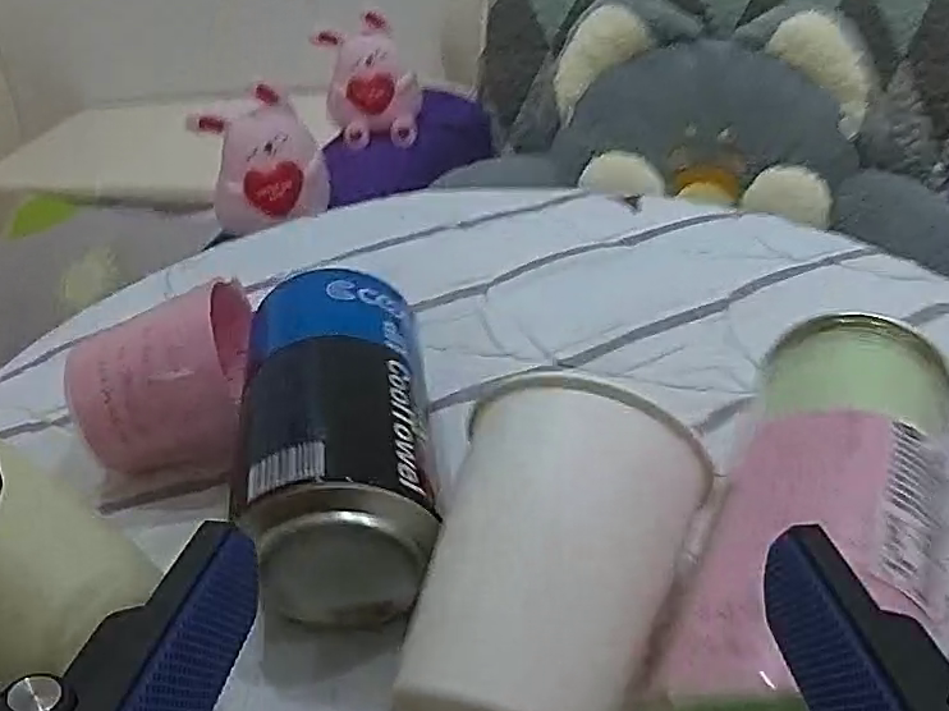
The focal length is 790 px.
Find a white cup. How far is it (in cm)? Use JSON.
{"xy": [582, 490], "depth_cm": 18.6}
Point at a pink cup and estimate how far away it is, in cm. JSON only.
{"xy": [155, 385], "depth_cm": 26.2}
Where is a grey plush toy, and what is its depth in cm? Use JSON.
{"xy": [760, 120], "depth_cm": 79.3}
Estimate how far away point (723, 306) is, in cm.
34.2
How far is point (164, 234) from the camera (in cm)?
105.6
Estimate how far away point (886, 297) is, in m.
0.33
